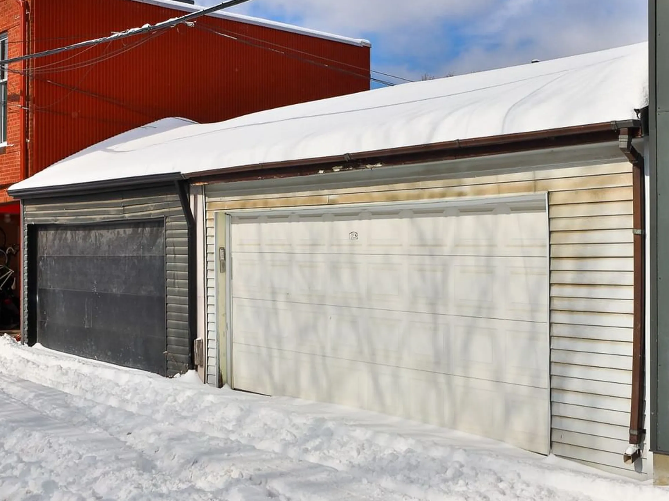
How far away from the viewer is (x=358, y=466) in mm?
6263

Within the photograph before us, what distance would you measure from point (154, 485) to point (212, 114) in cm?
1317

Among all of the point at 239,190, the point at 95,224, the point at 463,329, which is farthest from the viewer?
the point at 95,224

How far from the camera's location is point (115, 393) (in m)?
9.45

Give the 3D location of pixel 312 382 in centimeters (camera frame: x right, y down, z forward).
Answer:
(-25, 152, 885)

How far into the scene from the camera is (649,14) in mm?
5681

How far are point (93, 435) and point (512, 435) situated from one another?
387 cm

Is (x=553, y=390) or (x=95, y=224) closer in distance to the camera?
(x=553, y=390)

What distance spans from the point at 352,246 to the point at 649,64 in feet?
12.2

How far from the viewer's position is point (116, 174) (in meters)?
12.2

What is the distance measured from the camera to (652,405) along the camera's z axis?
562cm

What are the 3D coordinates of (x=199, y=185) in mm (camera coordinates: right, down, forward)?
(-1798, -873, 10457)

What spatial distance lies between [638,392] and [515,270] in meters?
1.54

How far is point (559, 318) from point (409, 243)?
1.88 metres

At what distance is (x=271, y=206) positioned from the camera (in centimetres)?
935

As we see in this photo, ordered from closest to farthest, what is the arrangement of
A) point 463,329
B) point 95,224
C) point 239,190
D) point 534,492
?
point 534,492 < point 463,329 < point 239,190 < point 95,224

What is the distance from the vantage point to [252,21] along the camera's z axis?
18207 mm

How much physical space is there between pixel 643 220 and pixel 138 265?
7958 millimetres

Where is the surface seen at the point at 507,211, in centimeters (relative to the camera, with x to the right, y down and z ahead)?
(156, -36, 689)

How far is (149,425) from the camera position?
25.2 ft

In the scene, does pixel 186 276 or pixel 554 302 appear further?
pixel 186 276

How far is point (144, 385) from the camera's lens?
994cm

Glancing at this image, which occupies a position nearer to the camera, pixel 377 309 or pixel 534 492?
pixel 534 492
